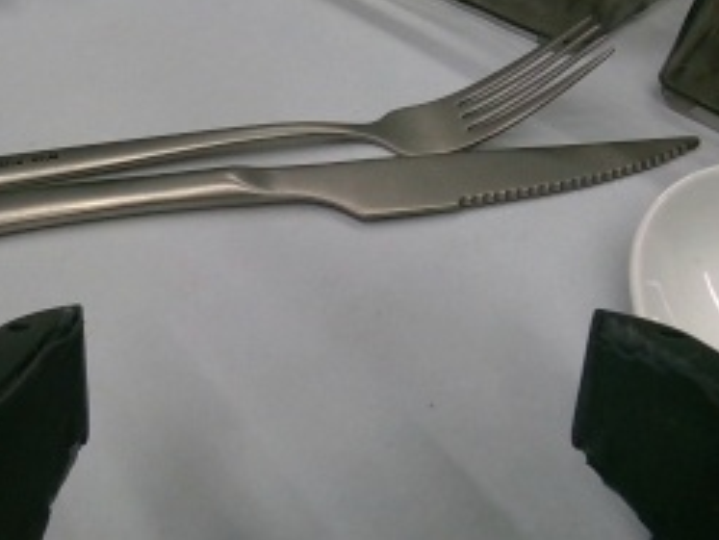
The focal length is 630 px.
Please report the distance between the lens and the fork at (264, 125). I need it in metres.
0.183 m
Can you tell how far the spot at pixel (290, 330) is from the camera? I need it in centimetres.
14.3 cm
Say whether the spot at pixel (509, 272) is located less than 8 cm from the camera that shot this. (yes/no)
no
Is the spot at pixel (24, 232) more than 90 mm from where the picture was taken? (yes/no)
yes
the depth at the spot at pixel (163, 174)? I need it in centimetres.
17.0 cm
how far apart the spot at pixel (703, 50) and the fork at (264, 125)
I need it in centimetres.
12.0 cm
